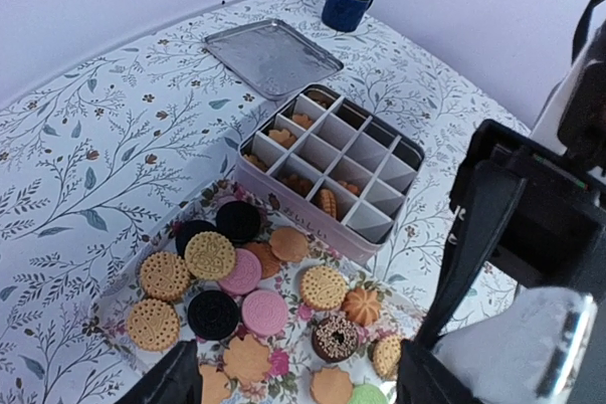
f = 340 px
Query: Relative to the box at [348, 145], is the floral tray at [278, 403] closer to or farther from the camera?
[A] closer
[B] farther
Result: A
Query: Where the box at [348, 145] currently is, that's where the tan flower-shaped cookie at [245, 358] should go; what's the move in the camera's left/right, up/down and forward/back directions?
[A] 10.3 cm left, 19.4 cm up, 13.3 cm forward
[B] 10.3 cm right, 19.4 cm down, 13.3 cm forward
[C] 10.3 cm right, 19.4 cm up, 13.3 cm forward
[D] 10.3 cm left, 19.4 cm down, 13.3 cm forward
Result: C
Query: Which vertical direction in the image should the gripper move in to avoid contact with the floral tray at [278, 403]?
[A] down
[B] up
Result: B
